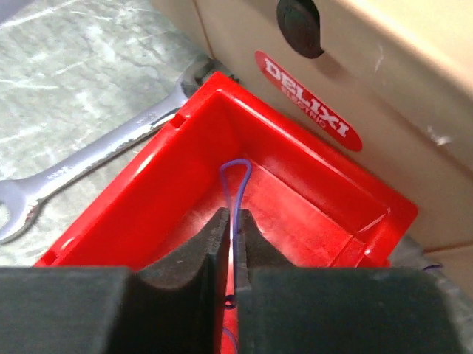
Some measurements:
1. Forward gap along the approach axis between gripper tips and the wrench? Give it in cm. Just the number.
6.3
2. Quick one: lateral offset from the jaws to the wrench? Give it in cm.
left by 16.4
